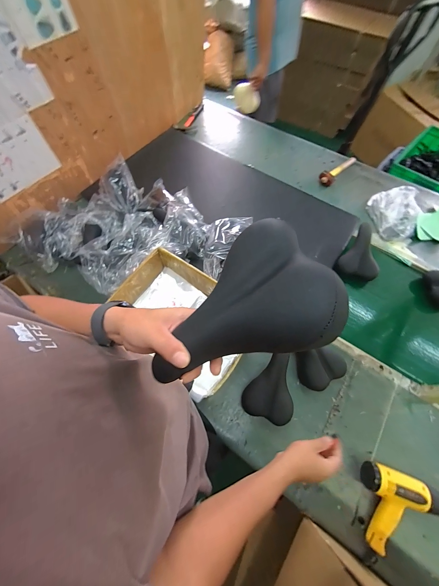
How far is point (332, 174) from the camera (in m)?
1.205
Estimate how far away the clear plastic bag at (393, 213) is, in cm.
107.4
